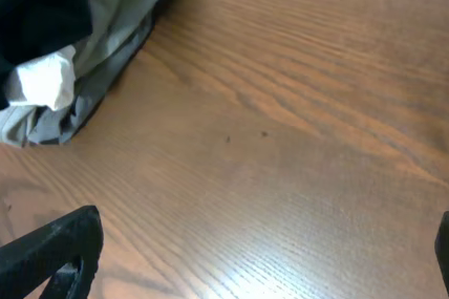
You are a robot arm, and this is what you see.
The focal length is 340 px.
Could you work out how far sideways the hand must move to line up with the white garment near column 40, row 81?

236 millimeters to the left

Is the gripper going to be short of the white garment near column 40, row 81 even after moving 420 millimeters in the direction it points? (yes/no)

No

